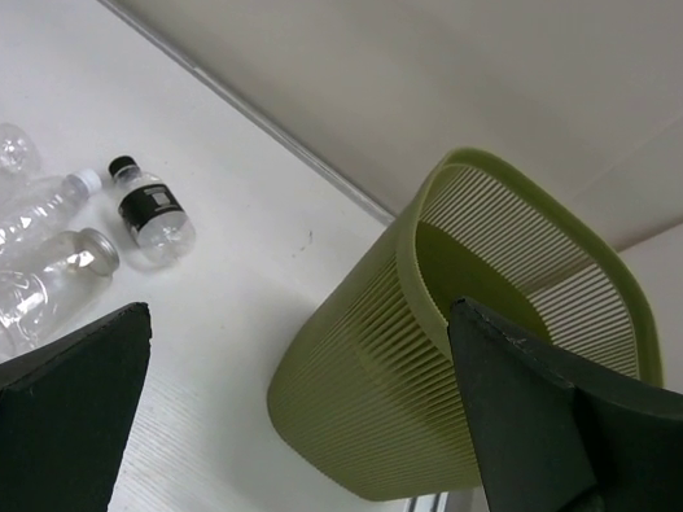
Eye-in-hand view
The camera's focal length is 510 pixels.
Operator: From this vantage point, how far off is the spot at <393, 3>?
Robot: 0.660 m
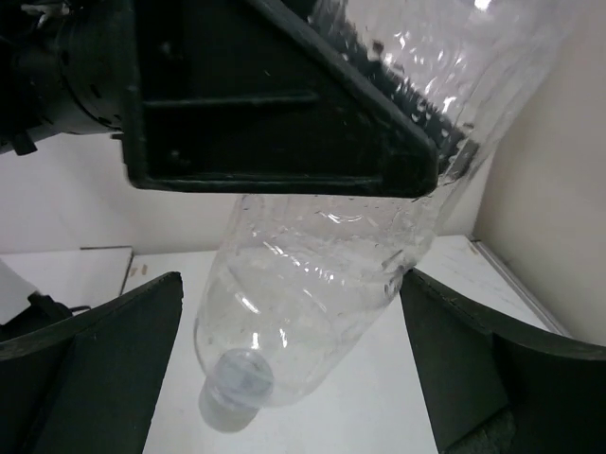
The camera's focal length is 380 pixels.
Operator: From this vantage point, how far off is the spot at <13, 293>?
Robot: 0.394 m
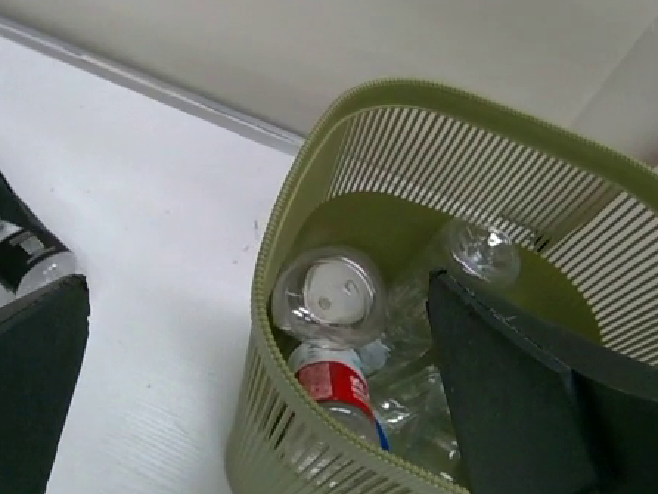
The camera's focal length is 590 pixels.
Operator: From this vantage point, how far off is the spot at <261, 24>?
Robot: 0.642 m
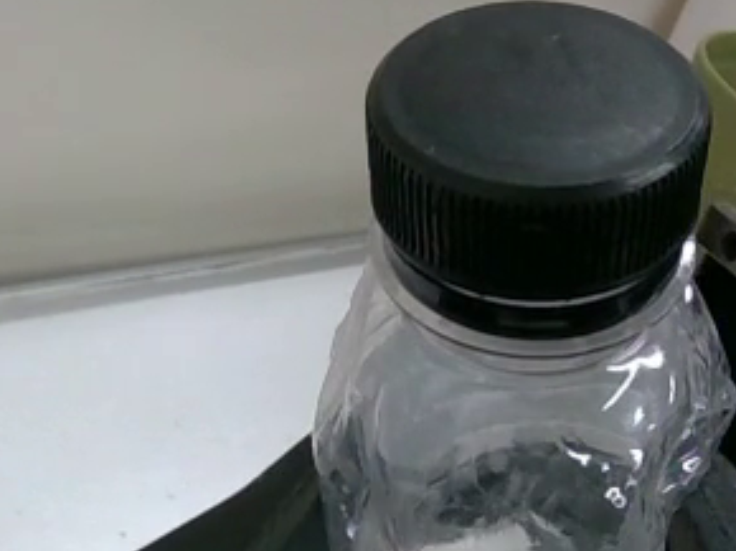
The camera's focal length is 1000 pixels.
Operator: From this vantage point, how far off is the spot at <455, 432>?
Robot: 0.098 m
